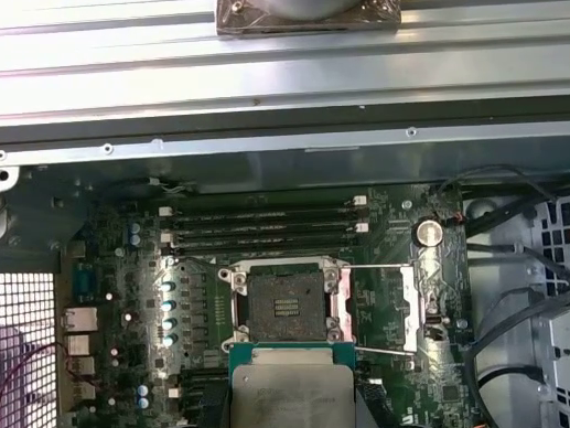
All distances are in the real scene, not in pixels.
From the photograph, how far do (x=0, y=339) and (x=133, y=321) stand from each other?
0.107m

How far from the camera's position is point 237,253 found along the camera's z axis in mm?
339

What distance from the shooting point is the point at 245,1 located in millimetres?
379

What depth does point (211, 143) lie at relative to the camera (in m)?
0.198

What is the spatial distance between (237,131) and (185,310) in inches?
7.20

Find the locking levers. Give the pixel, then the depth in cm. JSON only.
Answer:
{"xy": [379, 266], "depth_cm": 33.9}

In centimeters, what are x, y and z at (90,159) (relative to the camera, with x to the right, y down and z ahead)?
(-8.8, -2.5, 19.6)

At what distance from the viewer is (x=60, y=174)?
0.824 ft

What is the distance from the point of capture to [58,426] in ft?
0.942

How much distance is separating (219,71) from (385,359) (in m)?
0.274

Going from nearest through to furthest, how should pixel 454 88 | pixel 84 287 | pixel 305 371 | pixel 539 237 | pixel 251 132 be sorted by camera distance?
pixel 305 371 < pixel 251 132 < pixel 84 287 < pixel 539 237 < pixel 454 88

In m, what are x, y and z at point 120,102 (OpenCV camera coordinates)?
(-0.142, -0.097, 0.377)

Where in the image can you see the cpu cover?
[411, 308]

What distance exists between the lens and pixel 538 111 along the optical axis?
203 mm

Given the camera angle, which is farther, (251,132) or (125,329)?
(125,329)

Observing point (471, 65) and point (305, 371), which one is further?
point (471, 65)

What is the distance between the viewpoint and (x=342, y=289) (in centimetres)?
33.0

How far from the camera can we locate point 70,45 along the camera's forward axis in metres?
0.381

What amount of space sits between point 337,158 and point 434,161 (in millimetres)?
70
